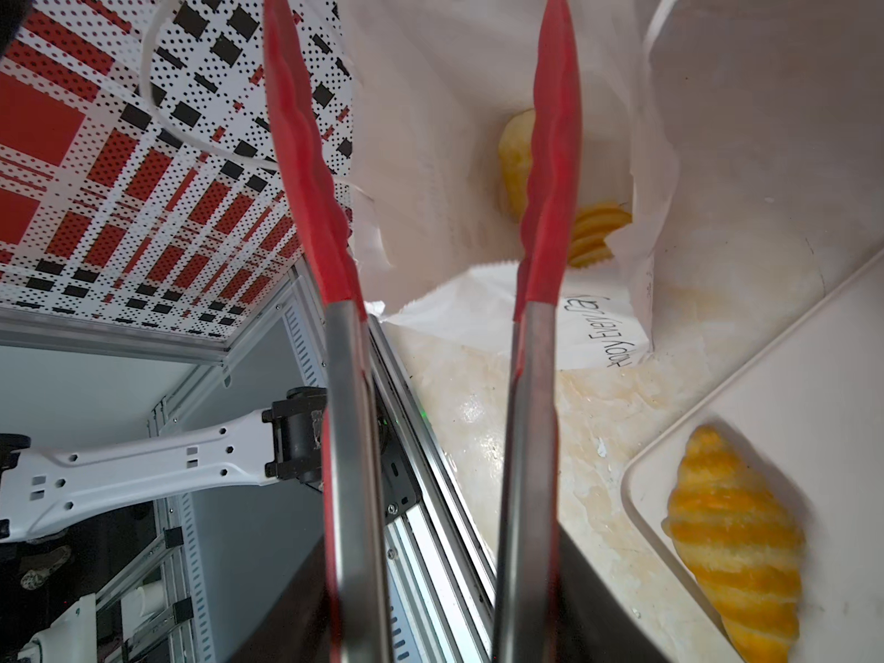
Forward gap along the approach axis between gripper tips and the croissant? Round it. Estimated 10 cm.
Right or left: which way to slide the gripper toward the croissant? Right, that's it.
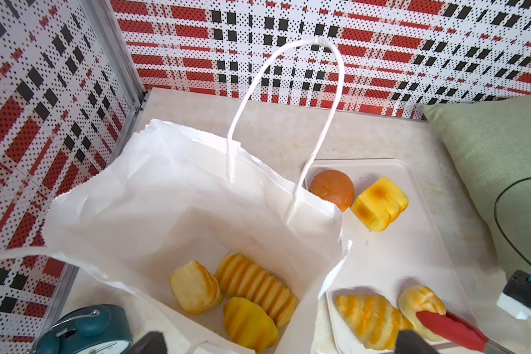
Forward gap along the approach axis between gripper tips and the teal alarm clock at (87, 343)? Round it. Estimated 13 cm.
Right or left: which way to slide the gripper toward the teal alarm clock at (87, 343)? Left, that's it.
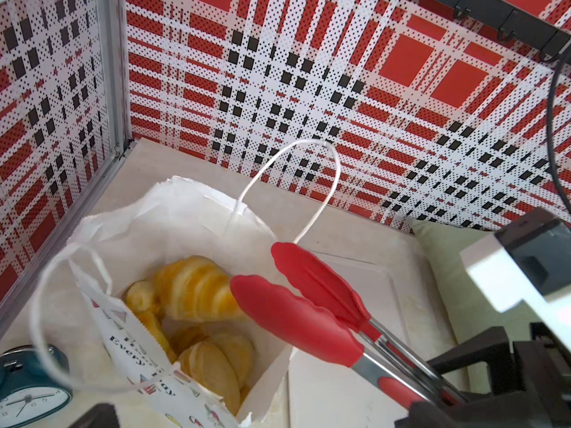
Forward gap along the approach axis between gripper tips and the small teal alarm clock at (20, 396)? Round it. Estimated 17 cm.
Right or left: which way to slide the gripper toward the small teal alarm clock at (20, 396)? Left, that's it.
